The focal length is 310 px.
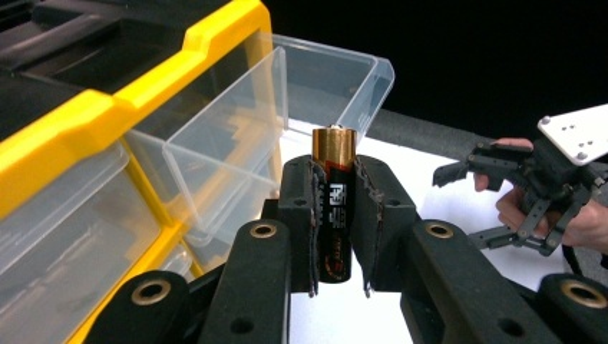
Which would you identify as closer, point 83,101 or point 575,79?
point 83,101

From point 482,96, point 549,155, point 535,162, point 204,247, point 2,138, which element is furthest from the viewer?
point 482,96

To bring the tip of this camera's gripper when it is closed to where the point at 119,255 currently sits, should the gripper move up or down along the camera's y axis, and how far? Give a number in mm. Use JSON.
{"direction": "down", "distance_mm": 39}

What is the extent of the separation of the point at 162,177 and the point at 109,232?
0.041 meters

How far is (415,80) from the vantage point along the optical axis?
1.310 m

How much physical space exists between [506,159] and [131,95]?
1.182 feet

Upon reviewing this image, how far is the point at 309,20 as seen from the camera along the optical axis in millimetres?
1319

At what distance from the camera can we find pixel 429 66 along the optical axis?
1.244m

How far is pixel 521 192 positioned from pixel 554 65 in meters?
1.016

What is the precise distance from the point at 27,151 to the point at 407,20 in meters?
1.284

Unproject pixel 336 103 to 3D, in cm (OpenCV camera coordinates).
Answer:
(2.4, -5.0, 22.8)

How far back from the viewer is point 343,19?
1.255 m

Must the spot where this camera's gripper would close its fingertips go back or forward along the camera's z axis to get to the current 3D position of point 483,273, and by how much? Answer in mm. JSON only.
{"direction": "back", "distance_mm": 55}

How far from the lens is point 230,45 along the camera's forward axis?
0.190 metres

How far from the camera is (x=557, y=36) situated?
3.309 ft

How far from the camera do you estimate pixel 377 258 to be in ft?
0.257

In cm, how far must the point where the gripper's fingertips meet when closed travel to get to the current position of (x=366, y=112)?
6.8

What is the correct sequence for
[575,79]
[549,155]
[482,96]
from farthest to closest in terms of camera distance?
1. [482,96]
2. [575,79]
3. [549,155]

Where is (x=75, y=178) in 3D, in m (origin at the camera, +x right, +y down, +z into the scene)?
(-0.095, 0.002, 0.128)

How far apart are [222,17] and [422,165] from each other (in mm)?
432

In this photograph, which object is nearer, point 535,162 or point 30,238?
point 30,238

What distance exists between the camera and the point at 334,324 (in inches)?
14.22

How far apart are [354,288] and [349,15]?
1150 mm

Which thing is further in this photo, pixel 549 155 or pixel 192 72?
pixel 549 155

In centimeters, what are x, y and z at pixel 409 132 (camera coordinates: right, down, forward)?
(47.5, -18.0, 140.3)

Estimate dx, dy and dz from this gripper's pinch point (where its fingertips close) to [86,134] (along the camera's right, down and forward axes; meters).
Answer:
(-0.096, -0.023, 0.010)

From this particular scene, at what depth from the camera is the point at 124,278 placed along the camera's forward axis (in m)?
0.181
